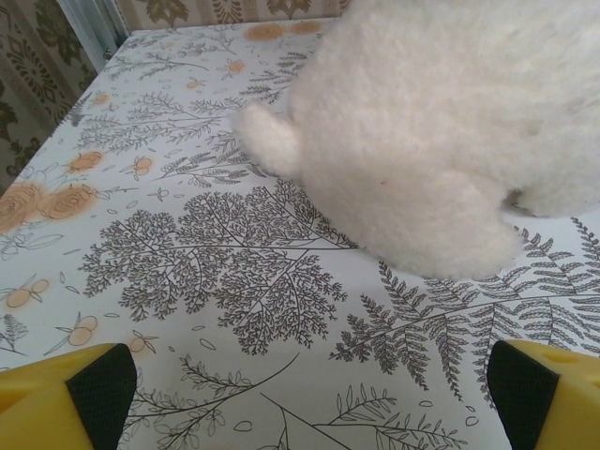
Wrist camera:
the cream plush at <434, 108> forward offset from the jaw tips along the tool axis = 5.8 cm
horizontal and vertical TCP correction for the cream plush at <434, 108> = Right: 4.2 cm, then up: 5.4 cm
